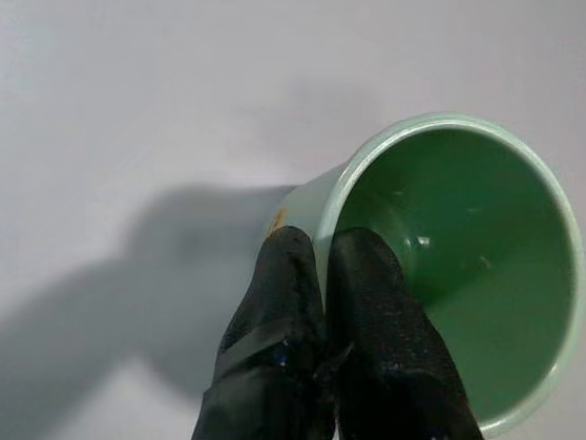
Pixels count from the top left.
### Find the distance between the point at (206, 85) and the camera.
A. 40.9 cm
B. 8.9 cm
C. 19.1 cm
C. 19.1 cm

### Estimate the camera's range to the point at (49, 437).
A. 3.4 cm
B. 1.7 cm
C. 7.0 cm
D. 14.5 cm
D. 14.5 cm

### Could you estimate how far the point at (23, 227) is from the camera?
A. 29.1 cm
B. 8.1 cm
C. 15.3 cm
C. 15.3 cm

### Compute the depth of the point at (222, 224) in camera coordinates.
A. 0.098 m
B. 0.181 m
B. 0.181 m

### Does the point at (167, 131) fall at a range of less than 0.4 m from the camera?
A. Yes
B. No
A. Yes

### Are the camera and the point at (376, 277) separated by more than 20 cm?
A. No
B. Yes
A. No

